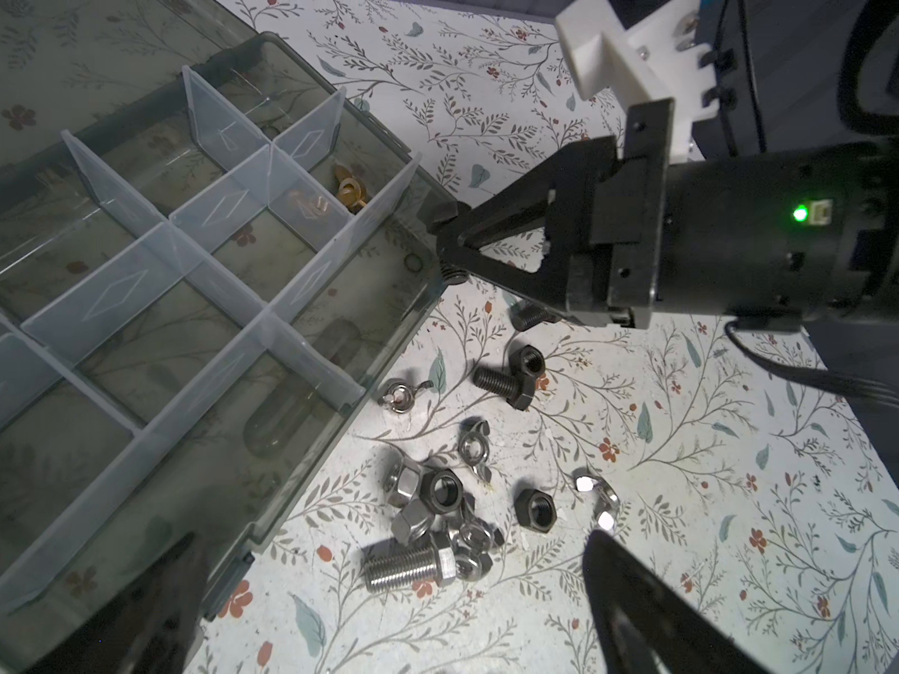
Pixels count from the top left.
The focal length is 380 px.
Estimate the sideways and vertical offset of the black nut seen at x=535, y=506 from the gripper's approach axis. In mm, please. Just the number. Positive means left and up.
[-97, -128]
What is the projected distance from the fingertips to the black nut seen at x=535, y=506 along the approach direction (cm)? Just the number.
12.0
